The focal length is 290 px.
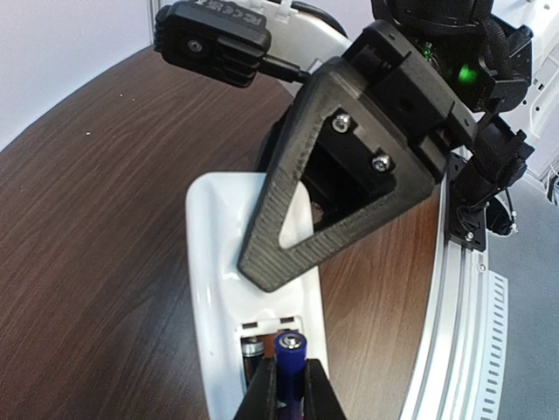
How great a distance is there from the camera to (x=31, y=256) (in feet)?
0.850

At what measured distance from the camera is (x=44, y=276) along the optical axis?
9.87 inches

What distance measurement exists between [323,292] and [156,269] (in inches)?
6.87

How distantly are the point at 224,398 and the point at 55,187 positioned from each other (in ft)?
1.288

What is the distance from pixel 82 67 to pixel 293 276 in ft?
2.261

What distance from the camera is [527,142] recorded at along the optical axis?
26.4 centimetres

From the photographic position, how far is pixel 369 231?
0.341 feet

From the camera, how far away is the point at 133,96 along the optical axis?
453mm

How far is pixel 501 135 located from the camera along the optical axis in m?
0.289

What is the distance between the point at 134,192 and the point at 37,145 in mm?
247

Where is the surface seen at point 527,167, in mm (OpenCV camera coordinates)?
(542, -115, 502)

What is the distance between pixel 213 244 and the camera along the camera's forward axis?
9.7cm

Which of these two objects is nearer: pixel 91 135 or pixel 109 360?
pixel 109 360

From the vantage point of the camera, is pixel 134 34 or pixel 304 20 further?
pixel 134 34

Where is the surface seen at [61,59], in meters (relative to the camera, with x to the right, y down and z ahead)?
(-0.464, -0.326, 0.422)

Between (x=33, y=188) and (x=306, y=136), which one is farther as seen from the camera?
(x=33, y=188)

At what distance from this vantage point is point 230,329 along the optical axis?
9.1 cm

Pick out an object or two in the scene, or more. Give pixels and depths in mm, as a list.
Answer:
- white remote control (210,262): 96 mm
